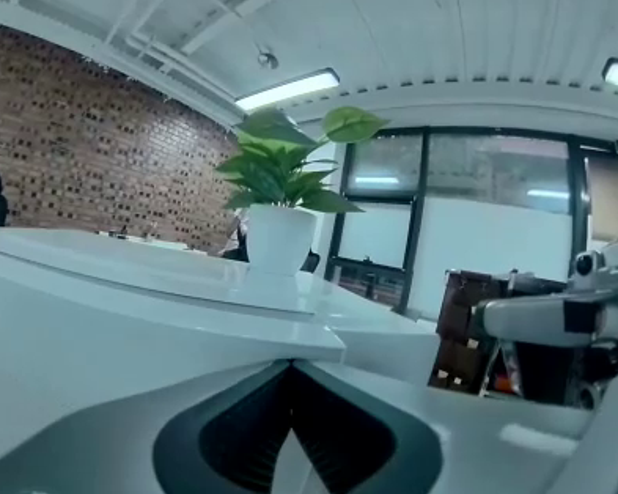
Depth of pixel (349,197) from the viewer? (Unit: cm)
286.1 cm
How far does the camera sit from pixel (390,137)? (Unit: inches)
104.2 in
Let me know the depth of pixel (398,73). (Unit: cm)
202.3 cm
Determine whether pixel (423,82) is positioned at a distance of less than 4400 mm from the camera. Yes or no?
Yes
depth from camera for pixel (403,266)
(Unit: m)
2.443 m
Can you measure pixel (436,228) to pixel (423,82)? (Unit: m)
1.545 m
